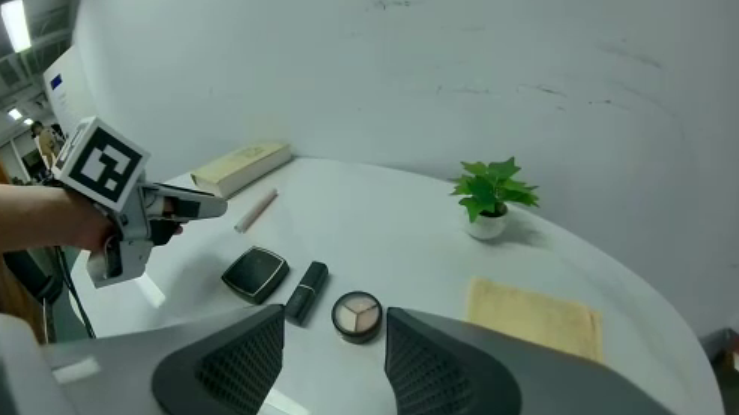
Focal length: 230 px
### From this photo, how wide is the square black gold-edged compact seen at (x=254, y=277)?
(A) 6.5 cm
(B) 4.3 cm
(A)

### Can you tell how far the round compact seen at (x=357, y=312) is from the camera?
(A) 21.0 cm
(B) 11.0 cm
(A)

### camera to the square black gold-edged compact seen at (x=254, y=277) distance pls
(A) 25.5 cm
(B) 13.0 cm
(A)

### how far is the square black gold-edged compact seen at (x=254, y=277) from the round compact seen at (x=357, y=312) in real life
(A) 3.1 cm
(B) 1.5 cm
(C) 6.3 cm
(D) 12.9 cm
(D)

